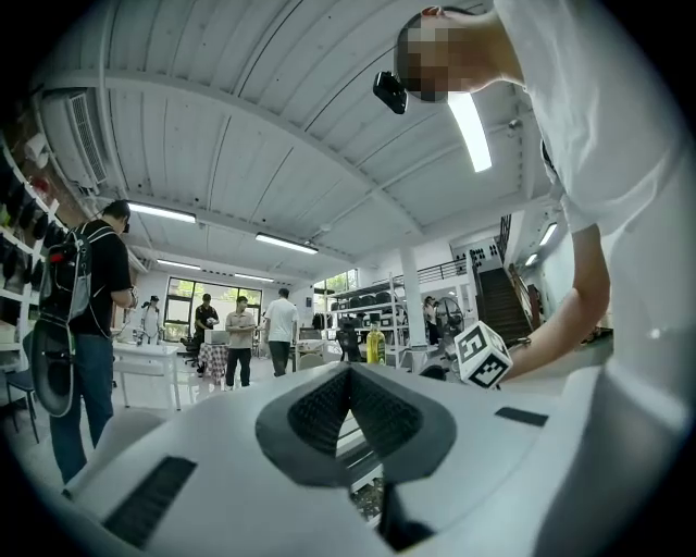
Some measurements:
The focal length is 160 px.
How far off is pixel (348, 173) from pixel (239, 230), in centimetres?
214.2 cm or so.
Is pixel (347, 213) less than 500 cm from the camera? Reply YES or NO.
YES
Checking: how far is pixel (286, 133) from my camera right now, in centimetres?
The depth is 116.8 cm.
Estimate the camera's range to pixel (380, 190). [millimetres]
I'd say 2074 mm.
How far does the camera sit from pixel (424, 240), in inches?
Roughly 119.9 in from the viewpoint.
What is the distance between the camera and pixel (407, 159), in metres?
I'd say 1.662 m.
